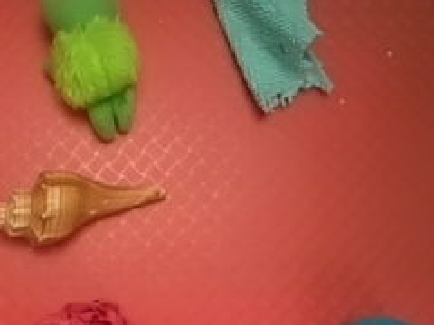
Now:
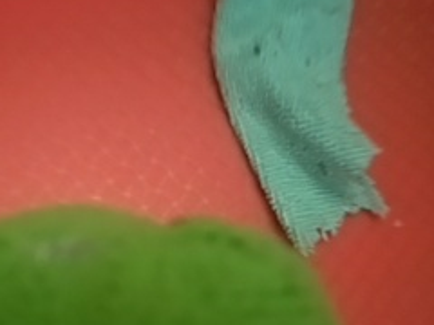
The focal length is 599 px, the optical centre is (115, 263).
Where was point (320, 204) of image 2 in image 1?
[281, 78]
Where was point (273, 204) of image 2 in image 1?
[246, 78]
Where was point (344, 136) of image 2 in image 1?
[299, 26]
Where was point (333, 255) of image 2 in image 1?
[289, 117]
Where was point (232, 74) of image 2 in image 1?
out of view
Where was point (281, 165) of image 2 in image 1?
[253, 49]
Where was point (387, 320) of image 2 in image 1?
[331, 174]
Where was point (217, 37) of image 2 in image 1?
out of view
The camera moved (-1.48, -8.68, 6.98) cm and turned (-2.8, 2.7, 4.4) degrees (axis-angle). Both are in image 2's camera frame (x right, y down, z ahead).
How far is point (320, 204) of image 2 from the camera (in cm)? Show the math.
Same point in image 1: (281, 78)
Lens distortion: small
Without the rotation = (281, 78) rotated by (2.8, -2.7, -4.4) degrees = (238, 36)
Shift in y = 36 − 204 = -168 px
Pixels from centre = 36 − 263 = -227 px
Depth = (focal length × move down − pixels from centre × move ahead) ÷ shift = (599 × (-8.68) − (-227) × 6.98) ÷ (-168) = (-5199.32 − (-1584.46)) ÷ (-168) = -3614.86 ÷ (-168) = 21.5 cm
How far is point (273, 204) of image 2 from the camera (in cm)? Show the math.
Same point in image 1: (246, 78)
Lens distortion: small
Without the rotation = (246, 78) rotated by (2.8, -2.7, -4.4) degrees = (203, 39)
Shift in y = 39 − 204 = -165 px
Pixels from centre = 39 − 263 = -224 px
Depth = (focal length × move down − pixels from centre × move ahead) ÷ shift = (599 × (-8.68) − (-224) × 6.98) ÷ (-165) = (-5199.32 − (-1563.52)) ÷ (-165) = -3635.8 ÷ (-165) = 22.0 cm
